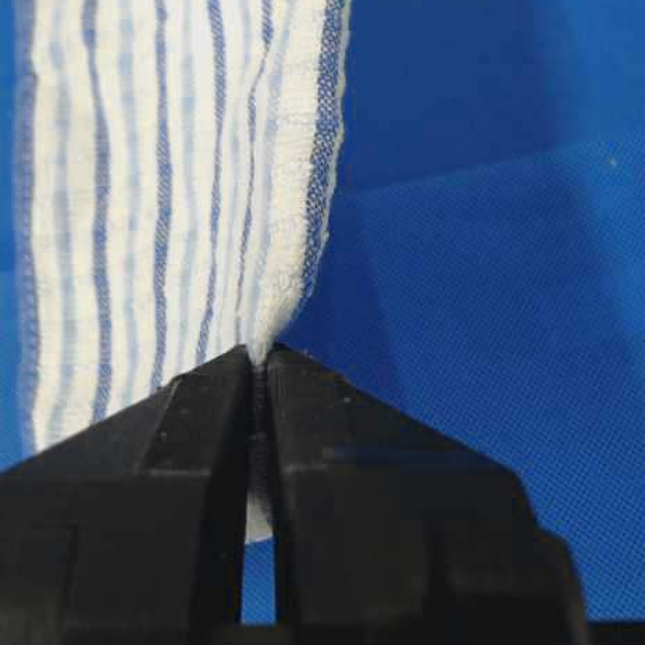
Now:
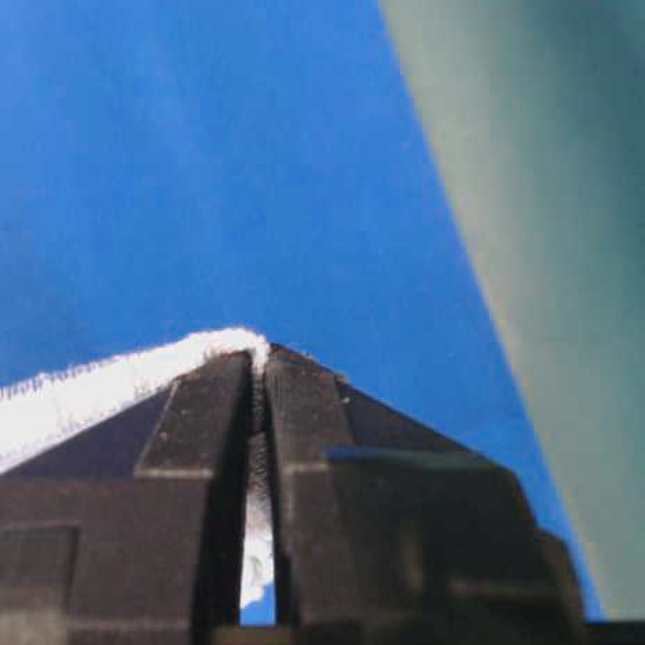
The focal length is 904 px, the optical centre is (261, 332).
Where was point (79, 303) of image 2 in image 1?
out of view
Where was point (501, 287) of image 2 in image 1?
out of view
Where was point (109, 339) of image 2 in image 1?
out of view
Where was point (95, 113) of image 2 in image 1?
out of view
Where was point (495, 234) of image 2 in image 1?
out of view
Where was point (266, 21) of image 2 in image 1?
out of view
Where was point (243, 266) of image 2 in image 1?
out of view
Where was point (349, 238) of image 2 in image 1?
out of view
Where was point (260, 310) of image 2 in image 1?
out of view
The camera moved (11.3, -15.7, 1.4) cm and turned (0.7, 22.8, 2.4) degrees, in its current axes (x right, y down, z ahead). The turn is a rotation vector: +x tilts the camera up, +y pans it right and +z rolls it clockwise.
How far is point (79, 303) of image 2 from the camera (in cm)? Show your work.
In image 1: out of view, so can't triangulate
Depth by eye: about 31.2 cm
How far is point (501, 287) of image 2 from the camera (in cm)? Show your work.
In image 1: out of view, so can't triangulate
Depth by eye: about 34.7 cm
